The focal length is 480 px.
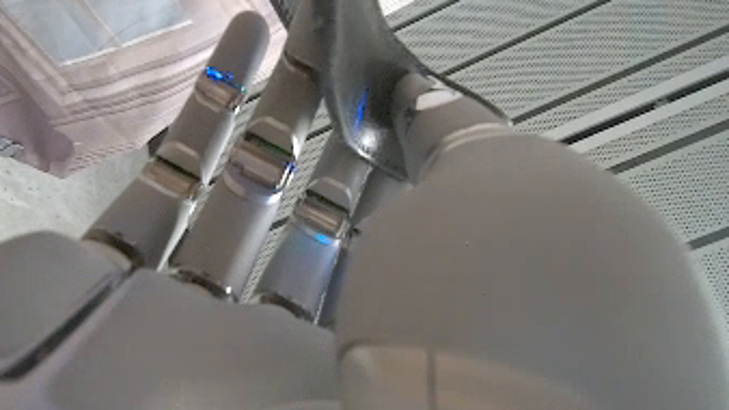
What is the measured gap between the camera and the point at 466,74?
133.6 centimetres

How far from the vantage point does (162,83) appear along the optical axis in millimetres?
507

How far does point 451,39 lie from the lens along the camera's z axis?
54.05 inches

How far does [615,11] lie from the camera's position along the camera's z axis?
1329mm

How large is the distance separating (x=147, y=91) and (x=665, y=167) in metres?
1.14

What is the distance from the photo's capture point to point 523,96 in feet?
4.25

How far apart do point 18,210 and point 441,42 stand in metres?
1.10

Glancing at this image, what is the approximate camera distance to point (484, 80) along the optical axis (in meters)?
1.32

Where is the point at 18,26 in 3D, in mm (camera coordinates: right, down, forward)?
(-350, -167, 435)

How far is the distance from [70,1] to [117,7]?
44 millimetres

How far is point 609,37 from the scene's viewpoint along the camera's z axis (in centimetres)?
131.0

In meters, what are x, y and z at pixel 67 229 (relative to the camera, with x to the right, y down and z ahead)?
(-0.606, 0.047, 0.900)

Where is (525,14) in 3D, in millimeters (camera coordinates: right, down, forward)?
(420, -477, 1364)

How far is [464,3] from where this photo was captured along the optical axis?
1401mm

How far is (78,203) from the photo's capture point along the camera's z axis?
3.157ft
